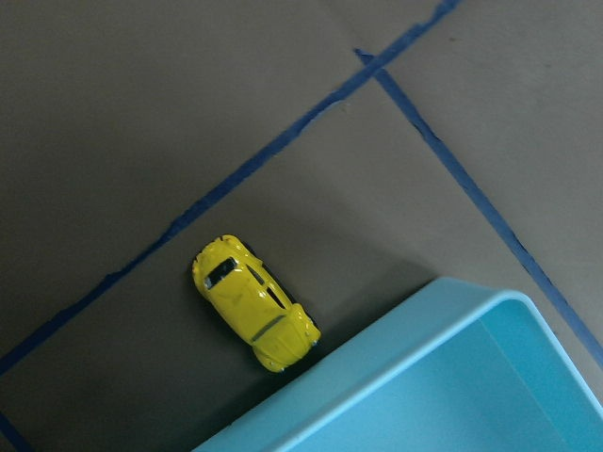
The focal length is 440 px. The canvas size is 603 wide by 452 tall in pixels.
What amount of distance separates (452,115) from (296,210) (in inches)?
5.42

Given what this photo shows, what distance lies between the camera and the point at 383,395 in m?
0.34

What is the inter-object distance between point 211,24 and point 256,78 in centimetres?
5.1

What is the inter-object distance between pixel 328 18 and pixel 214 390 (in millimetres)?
294

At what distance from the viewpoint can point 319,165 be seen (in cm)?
32.8

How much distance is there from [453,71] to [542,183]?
10.9 cm

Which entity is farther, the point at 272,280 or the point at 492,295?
the point at 272,280

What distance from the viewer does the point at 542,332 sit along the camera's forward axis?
235mm

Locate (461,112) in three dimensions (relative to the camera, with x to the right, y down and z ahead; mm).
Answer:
(119, -84, 327)

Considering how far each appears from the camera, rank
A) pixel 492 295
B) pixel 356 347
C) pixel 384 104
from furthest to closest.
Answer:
pixel 384 104, pixel 356 347, pixel 492 295

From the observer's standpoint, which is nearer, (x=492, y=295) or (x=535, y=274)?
(x=492, y=295)

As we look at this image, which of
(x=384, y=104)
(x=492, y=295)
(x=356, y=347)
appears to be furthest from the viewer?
(x=384, y=104)

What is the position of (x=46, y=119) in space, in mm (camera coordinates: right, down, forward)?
(-190, -78, 323)

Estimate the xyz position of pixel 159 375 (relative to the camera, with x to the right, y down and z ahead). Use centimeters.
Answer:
(-11.0, 11.6, 33.5)

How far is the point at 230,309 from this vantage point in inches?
11.57

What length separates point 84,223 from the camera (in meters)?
0.33

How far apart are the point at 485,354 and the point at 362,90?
0.22 m

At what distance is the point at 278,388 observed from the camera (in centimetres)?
33.7

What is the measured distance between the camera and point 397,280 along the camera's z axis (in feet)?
1.09

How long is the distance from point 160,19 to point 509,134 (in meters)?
0.27

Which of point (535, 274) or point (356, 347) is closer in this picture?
point (356, 347)

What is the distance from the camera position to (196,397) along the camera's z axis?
336 mm

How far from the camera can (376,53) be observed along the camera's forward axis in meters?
0.32
